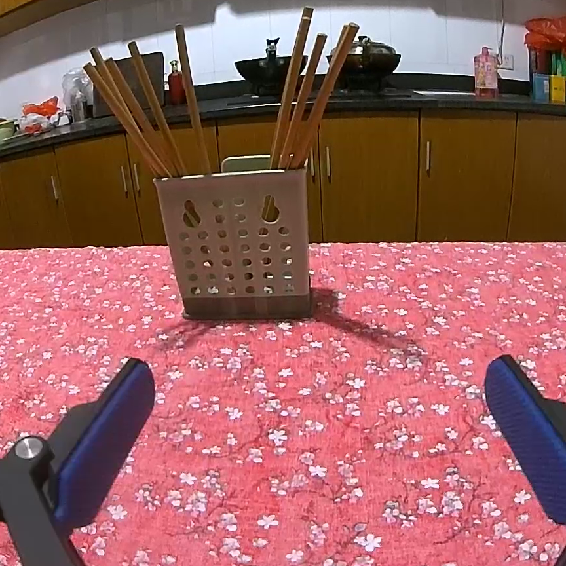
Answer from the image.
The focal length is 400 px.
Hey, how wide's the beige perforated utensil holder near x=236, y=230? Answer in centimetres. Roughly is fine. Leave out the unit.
13
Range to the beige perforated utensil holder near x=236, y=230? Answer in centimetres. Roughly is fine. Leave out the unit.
34
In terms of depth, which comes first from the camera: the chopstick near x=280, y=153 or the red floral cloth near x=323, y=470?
red floral cloth
